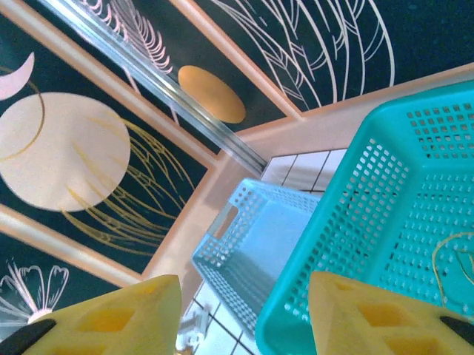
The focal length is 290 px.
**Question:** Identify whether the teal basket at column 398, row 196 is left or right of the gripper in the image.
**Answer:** right

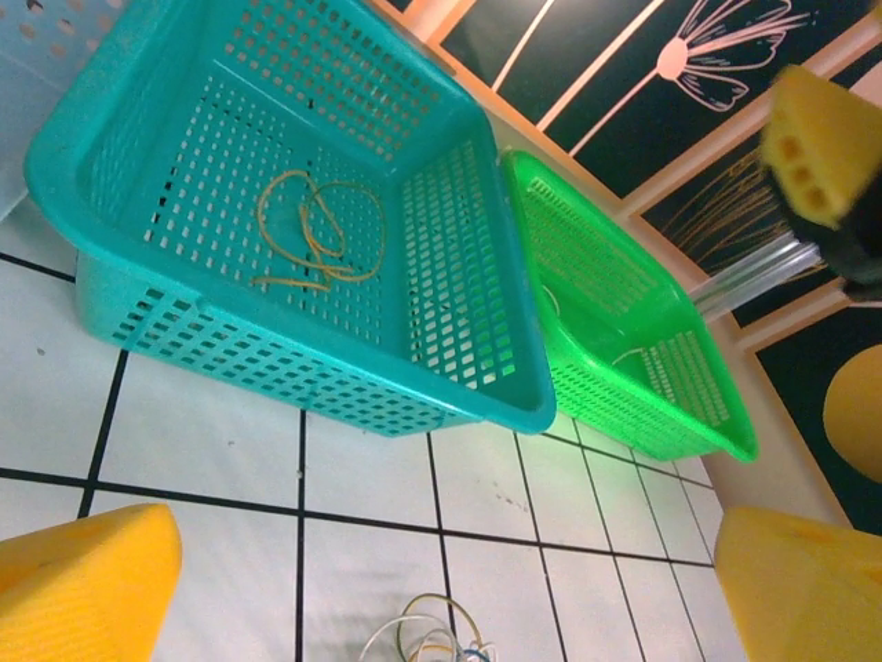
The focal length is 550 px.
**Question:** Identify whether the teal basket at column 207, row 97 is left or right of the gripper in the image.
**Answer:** left

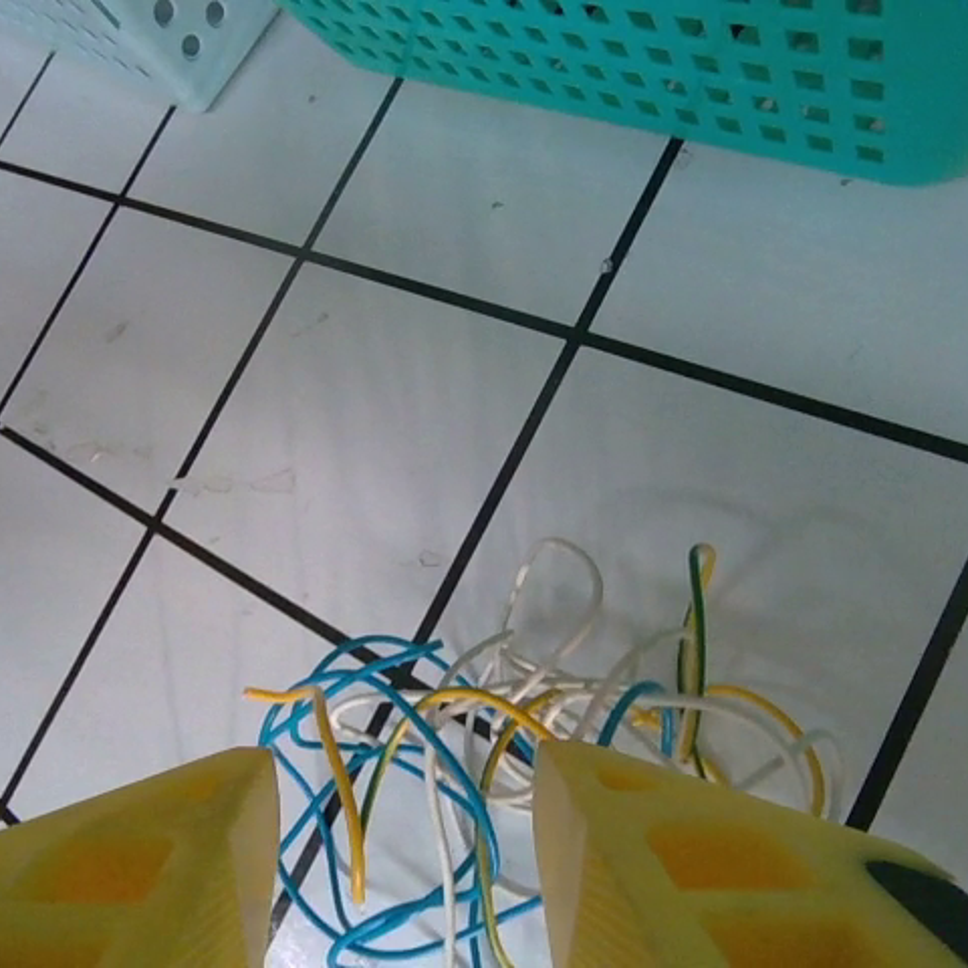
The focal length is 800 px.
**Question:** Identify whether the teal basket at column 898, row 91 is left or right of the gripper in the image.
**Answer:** right

